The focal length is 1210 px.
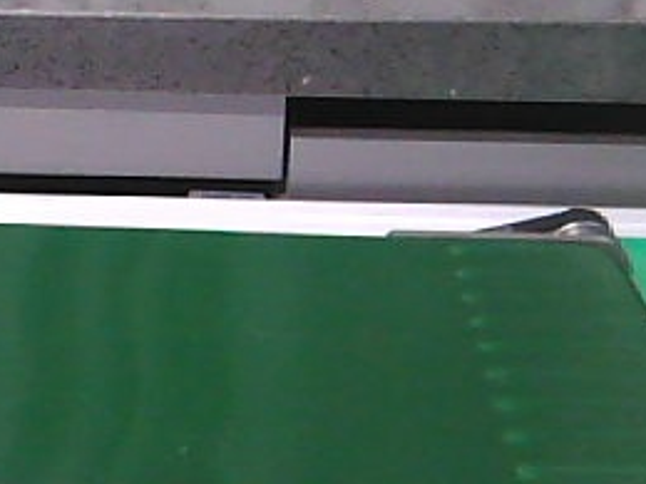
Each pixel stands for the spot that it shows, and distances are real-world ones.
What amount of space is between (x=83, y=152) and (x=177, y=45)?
3.08 inches

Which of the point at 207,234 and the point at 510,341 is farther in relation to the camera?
the point at 207,234

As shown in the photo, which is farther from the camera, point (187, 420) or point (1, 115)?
point (1, 115)

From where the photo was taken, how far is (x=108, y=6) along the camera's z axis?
57.6 cm

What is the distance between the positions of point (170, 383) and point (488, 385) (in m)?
0.088

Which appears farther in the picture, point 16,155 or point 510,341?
point 16,155

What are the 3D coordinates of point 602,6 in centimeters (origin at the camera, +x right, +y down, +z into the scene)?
(12.8, -11.0, 59.6)

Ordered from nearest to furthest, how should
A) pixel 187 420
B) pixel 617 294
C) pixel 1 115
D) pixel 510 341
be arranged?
1. pixel 187 420
2. pixel 510 341
3. pixel 617 294
4. pixel 1 115

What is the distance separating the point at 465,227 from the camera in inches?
23.28

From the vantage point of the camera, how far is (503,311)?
38.3cm

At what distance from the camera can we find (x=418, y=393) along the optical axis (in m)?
0.340

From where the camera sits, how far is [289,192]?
24.33 inches

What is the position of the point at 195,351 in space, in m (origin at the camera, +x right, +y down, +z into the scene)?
(-0.037, 0.032, 0.354)

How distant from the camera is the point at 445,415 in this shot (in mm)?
332

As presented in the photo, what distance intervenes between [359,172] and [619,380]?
0.919 feet

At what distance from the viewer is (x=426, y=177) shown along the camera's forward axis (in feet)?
2.025

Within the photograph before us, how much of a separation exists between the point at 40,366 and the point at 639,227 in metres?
0.345

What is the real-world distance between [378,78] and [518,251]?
184 millimetres

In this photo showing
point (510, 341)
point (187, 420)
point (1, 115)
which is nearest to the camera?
point (187, 420)

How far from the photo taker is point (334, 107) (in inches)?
23.86

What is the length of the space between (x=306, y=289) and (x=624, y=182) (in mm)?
279

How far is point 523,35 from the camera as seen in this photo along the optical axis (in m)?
0.573

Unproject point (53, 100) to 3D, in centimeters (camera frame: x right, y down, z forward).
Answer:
(-13.2, -7.0, 59.0)
